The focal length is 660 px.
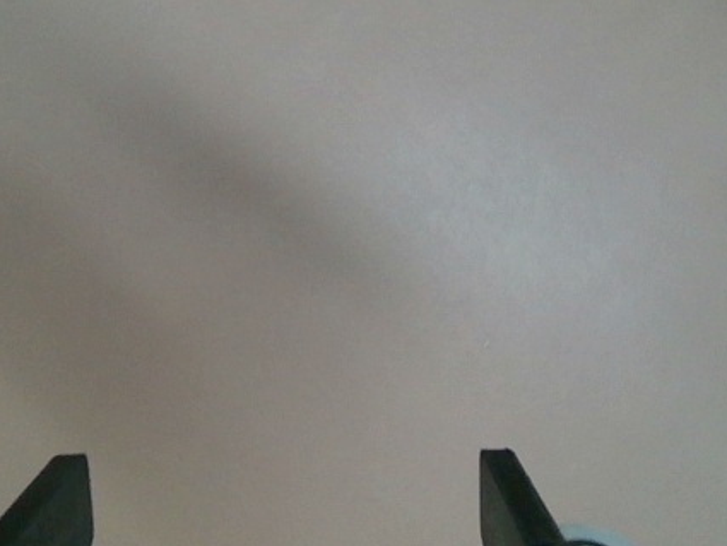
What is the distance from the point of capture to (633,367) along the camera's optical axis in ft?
2.02

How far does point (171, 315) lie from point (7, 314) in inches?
6.48

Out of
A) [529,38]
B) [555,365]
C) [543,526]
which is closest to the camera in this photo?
[543,526]

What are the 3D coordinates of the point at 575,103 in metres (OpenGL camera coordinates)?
(0.188, 0.151, -0.587)

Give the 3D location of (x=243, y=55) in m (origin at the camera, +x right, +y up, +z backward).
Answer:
(-0.110, 0.200, -0.590)

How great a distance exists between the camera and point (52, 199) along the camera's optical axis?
0.61 metres

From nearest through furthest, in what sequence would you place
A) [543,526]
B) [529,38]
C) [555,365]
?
[543,526]
[529,38]
[555,365]

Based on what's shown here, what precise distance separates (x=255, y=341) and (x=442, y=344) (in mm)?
174

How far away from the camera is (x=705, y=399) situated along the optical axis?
618 millimetres

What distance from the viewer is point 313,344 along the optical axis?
2.052 feet

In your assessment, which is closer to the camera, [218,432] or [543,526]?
[543,526]

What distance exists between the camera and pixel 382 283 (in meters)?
0.61

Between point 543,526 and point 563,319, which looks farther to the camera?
point 563,319

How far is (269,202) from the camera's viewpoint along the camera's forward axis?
608 mm

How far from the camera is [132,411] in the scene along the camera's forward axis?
25.20 inches

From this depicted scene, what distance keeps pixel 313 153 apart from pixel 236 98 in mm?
88

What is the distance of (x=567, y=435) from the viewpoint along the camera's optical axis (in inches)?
24.71

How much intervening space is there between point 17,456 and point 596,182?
0.61m

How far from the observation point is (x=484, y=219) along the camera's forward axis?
603 millimetres

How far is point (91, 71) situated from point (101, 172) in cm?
9.5

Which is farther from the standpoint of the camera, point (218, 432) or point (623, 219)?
point (218, 432)

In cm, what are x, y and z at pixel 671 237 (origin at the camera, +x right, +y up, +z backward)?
(27.4, 3.3, -60.0)

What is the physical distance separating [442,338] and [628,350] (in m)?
0.17
